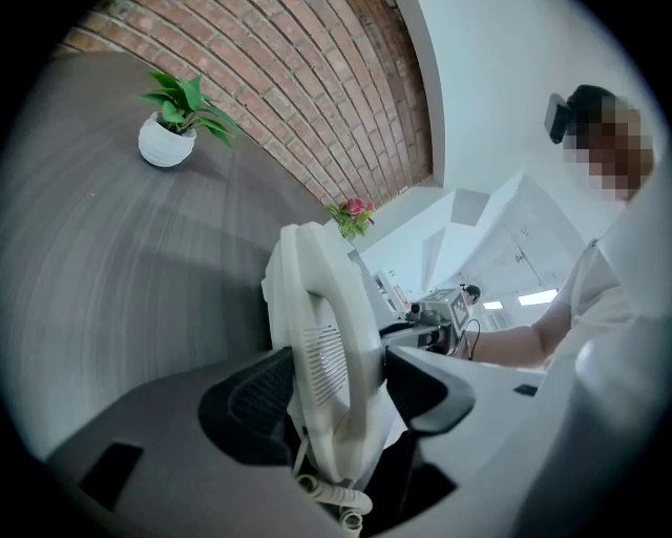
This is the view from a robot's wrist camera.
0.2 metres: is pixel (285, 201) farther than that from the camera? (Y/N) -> Y
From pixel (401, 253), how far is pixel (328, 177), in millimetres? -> ~864 millimetres
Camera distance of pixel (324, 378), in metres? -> ~0.087 metres
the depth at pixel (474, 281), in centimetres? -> ~426.5 centimetres
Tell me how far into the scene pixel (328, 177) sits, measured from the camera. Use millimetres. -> ~663 millimetres
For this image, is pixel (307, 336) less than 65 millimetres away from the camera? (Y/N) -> N
